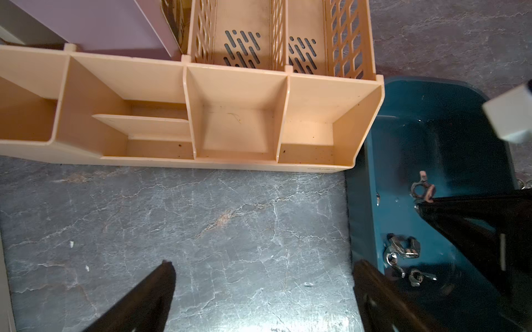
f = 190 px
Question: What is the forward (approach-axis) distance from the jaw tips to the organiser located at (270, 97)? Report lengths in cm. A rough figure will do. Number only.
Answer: 13

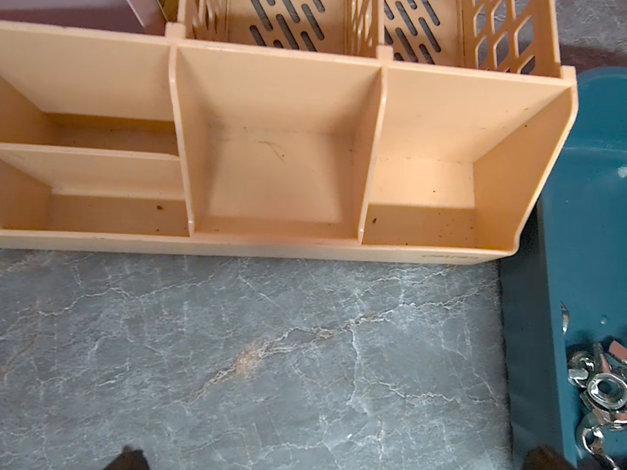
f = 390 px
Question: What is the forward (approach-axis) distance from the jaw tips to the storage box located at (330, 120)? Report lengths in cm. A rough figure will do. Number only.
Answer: 14

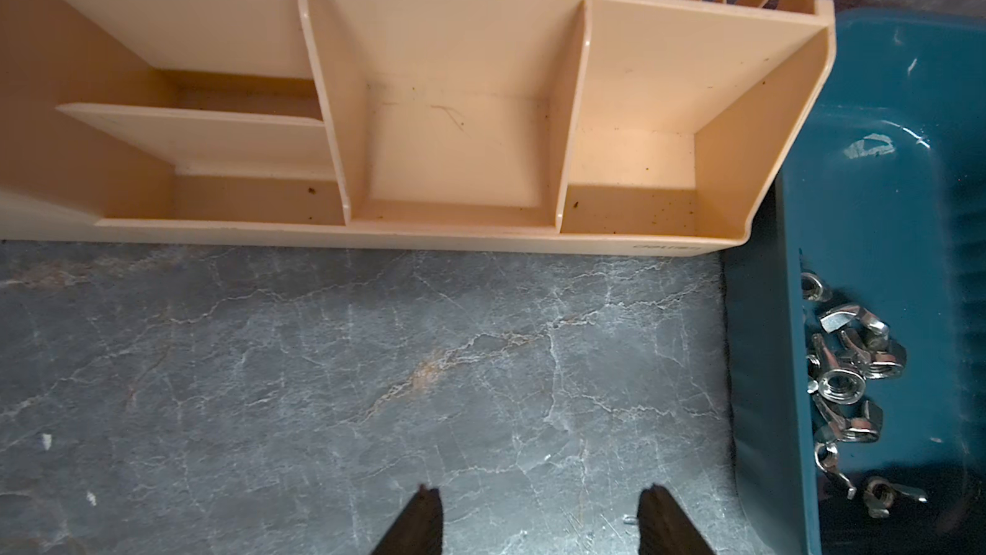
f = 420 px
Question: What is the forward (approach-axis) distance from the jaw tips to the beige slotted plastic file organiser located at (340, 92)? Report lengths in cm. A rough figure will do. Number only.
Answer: 9

